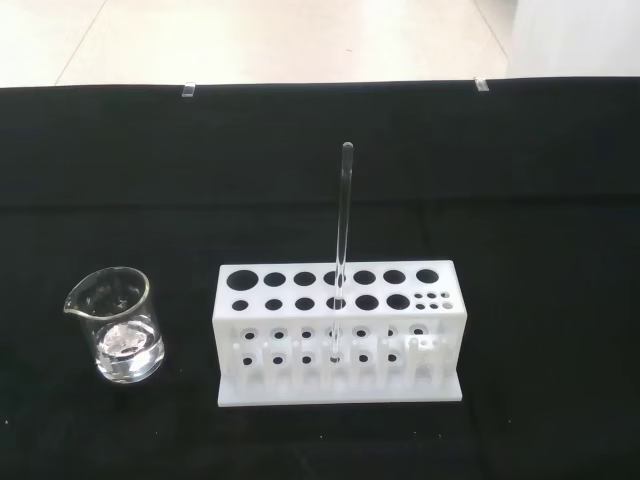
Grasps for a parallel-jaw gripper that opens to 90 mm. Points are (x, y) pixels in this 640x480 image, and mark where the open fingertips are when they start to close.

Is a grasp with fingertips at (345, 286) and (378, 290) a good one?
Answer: No

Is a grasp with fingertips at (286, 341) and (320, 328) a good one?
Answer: No

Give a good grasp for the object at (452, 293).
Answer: [[324, 181], [364, 171]]

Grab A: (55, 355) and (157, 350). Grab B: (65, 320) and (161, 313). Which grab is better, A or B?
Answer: B

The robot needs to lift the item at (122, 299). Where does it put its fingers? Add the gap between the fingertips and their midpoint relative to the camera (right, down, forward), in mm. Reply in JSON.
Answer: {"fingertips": [[61, 330], [160, 297]], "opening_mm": 90, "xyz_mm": [-197, 68, 575]}

